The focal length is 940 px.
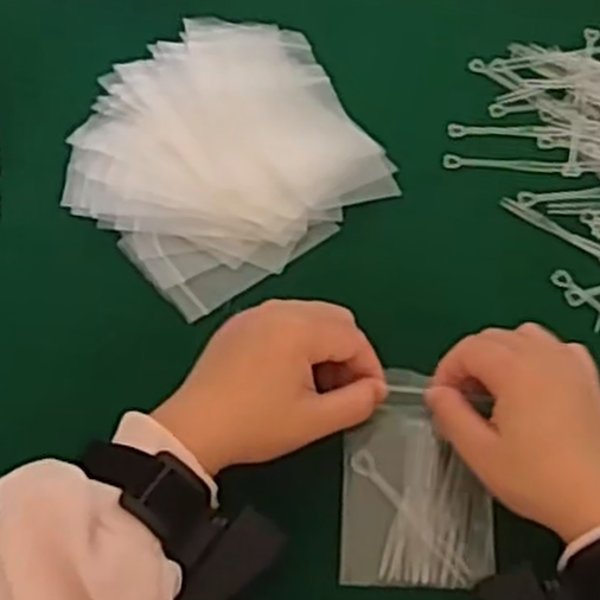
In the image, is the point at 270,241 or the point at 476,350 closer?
the point at 476,350

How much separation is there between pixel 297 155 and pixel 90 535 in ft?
1.000

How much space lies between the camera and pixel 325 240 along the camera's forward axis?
0.606 metres

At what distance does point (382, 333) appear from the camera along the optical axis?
55.0 centimetres

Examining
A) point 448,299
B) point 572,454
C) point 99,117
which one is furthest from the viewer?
point 99,117

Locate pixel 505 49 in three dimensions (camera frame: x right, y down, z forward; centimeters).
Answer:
(15.3, -18.5, 70.5)

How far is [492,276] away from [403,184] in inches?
3.69

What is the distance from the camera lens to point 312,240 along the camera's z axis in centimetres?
60.4

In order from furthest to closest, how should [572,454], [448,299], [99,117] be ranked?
1. [99,117]
2. [448,299]
3. [572,454]

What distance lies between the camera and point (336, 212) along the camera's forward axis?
2.010ft

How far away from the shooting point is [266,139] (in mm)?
624

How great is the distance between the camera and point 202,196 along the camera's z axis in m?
0.597

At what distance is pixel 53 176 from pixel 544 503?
37.5 centimetres

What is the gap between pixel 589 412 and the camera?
0.467m

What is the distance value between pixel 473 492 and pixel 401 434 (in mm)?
49

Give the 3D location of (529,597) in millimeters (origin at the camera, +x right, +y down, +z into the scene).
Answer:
(109, 141, 438)

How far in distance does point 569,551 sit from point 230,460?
168 millimetres

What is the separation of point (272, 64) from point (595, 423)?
34.2 cm

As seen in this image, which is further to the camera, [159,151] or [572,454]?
[159,151]

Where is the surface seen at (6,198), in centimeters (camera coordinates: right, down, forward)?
(-19.0, -6.5, 61.8)

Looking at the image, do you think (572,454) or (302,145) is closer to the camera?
(572,454)

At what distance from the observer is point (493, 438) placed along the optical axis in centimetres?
45.8

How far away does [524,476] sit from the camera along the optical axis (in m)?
0.452
